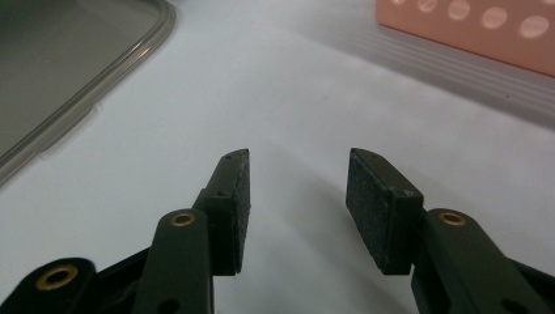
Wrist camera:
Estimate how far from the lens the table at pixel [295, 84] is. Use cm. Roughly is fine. 16 cm
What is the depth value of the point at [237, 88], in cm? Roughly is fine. 17 cm
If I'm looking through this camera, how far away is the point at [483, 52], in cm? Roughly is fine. 14 cm
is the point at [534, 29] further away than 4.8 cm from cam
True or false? true
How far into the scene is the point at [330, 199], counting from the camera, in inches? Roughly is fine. 5 in
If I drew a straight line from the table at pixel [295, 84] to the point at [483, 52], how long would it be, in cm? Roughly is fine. 9 cm
